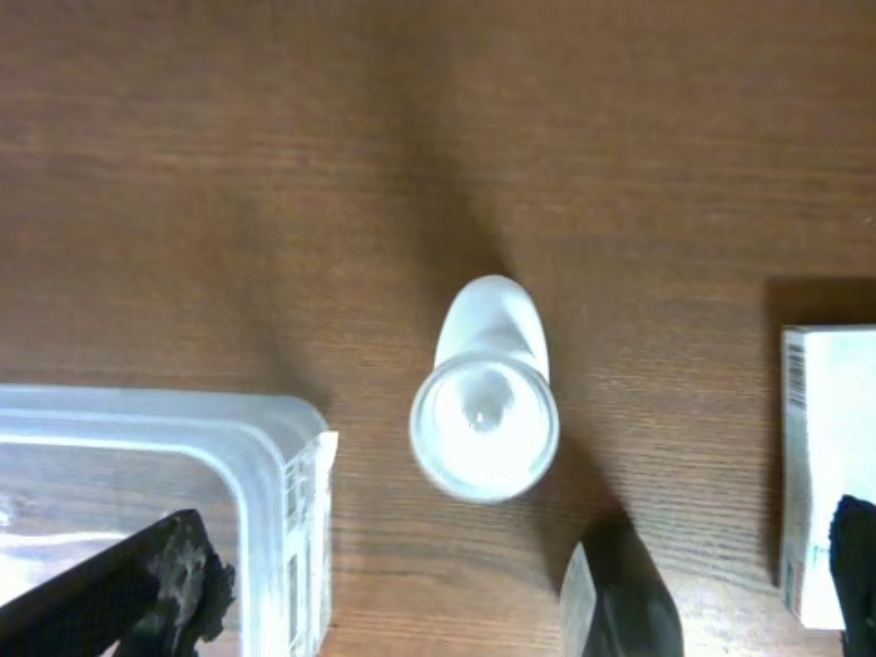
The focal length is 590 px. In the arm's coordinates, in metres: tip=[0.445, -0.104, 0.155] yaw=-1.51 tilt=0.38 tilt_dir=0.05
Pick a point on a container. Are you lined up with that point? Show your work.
Container: at (57, 466)
Going straight down, the gripper lands at: (496, 449)
Offset right in the picture ≈ -0.199 m
Offset up in the picture ≈ -0.037 m
Picture right, in the arm's axes = (cos(yaw), sin(yaw)) = (cos(-1.51), sin(-1.51)) = (0.061, -0.998)
Picture up, in the arm's axes = (-sin(yaw), cos(yaw)) = (0.998, 0.061)
Move = offset right * picture right + offset up * picture up = -0.199 * (0.061, -0.998) + (-0.037) * (0.998, 0.061) = (-0.049, 0.196) m
Target = tip + move = (0.445, -0.104) + (-0.049, 0.196) = (0.396, 0.092) m
Distance to move = sqrt((-0.049)^2 + 0.196^2) = 0.202 m
Lined up (within 0.02 m)? 0.202 >= 0.02, so no
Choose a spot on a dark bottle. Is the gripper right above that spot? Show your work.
Dark bottle: at (621, 619)
Going straight down, the gripper lands at: (496, 449)
Offset right in the picture ≈ 0.042 m
Offset up in the picture ≈ -0.068 m
Picture right, in the arm's axes = (cos(yaw), sin(yaw)) = (cos(-1.51), sin(-1.51)) = (0.061, -0.998)
Picture up, in the arm's axes = (-sin(yaw), cos(yaw)) = (0.998, 0.061)
Move = offset right * picture right + offset up * picture up = 0.042 * (0.061, -0.998) + (-0.068) * (0.998, 0.061) = (-0.065, -0.046) m
Target = tip + move = (0.445, -0.104) + (-0.065, -0.046) = (0.380, -0.150) m
Distance to move = sqrt((-0.065)^2 + (-0.046)^2) = 0.080 m
Lined up (within 0.02 m)? 0.080 >= 0.02, so no
